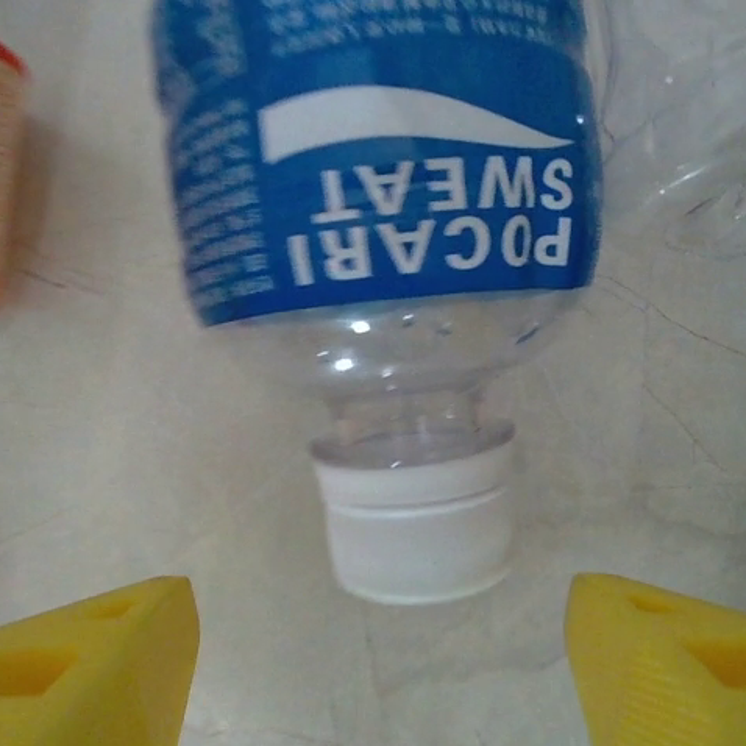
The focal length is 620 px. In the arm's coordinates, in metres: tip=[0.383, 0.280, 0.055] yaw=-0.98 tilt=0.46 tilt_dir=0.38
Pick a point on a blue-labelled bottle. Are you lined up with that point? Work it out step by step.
Blue-labelled bottle: pixel (394, 174)
Where the gripper would land: (380, 607)
Offset right in the picture ≈ 0.000 m
Offset up in the picture ≈ 0.057 m
Picture right, in the arm's axes = (cos(yaw), sin(yaw)) = (cos(-0.98), sin(-0.98)) = (0.557, -0.830)
Picture up, in the arm's axes = (-sin(yaw), cos(yaw)) = (0.830, 0.557)
Move = offset right · picture right + offset up · picture up = 0.000 · (0.557, -0.830) + 0.057 · (0.830, 0.557) = (0.047, 0.032) m
Target = tip + move = (0.383, 0.280) + (0.047, 0.032) = (0.430, 0.312) m
Length of the move = √(0.047² + 0.032²) = 0.057 m
Lined up (within 0.02 m)? 0.057 ≥ 0.02, so no
